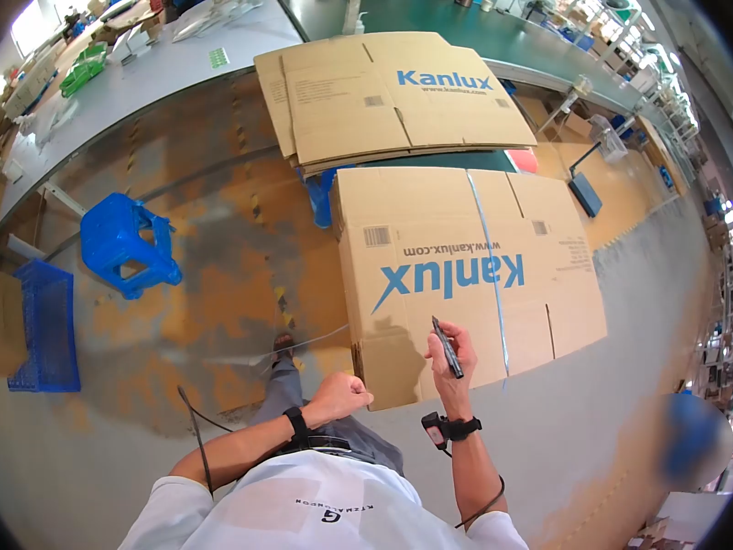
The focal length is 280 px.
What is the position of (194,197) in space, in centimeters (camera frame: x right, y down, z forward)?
(-105.3, -48.2, 144.8)

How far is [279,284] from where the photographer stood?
4.629ft

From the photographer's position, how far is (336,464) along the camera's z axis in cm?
32.6

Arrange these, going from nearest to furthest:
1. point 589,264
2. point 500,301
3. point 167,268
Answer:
point 500,301 < point 589,264 < point 167,268

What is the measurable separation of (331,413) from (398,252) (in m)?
0.342

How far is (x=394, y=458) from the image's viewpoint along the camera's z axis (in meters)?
0.465

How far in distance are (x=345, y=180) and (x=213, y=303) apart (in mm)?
1061

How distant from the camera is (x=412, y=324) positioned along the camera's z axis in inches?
21.37

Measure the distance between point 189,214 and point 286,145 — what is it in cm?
114.0

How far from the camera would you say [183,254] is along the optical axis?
1.350 meters

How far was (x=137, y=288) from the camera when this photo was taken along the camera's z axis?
1079 millimetres

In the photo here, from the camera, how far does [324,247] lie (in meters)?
1.370

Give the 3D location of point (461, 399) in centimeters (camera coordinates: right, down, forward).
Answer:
(15.3, 19.8, 40.1)

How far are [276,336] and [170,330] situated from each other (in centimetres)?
58.4

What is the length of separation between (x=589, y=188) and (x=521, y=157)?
165.4cm

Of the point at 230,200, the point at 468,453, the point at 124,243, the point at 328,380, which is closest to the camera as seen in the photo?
the point at 468,453

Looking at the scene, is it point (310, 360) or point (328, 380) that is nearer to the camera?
point (328, 380)

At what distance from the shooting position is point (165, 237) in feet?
3.851

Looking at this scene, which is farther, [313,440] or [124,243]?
[124,243]

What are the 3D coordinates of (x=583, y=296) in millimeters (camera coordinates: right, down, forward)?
(625, 57, 634)

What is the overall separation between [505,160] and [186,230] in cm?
165.2

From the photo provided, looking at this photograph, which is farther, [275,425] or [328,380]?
[328,380]

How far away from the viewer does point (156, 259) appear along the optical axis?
107.8cm
